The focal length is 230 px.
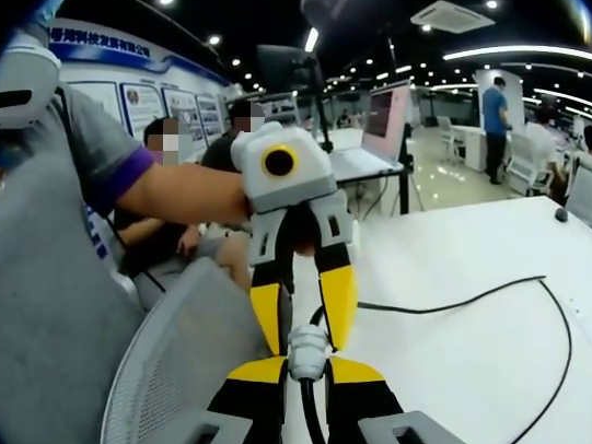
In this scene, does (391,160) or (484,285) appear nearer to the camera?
(484,285)

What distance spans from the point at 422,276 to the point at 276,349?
1.289 feet

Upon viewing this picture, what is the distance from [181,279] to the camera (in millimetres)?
281

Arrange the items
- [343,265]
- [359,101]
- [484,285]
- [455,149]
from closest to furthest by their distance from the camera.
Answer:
[343,265] < [484,285] < [455,149] < [359,101]

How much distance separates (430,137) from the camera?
183.43 inches

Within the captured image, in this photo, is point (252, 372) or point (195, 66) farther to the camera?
point (195, 66)

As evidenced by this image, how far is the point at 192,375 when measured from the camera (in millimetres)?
207

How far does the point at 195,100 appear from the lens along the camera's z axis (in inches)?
97.97

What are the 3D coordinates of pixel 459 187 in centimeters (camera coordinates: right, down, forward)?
(228.7, -55.3, 267.5)

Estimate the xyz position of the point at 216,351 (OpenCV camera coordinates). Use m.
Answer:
(-0.105, 0.166, 0.254)

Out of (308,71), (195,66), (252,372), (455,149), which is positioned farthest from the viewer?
(455,149)

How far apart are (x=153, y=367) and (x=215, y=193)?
233 millimetres

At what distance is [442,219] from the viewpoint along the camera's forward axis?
0.582 m

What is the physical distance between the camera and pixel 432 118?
461.3 cm

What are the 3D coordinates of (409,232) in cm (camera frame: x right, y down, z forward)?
(29.5, 2.1, 55.2)

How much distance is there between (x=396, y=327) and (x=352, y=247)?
249 mm

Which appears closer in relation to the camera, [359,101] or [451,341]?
[451,341]

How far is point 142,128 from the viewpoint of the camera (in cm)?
151.4

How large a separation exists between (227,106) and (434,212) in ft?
12.551

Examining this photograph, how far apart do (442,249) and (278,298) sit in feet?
1.564

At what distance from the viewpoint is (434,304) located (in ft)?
1.092

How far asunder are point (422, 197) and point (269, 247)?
2.905m

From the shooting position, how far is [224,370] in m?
0.244
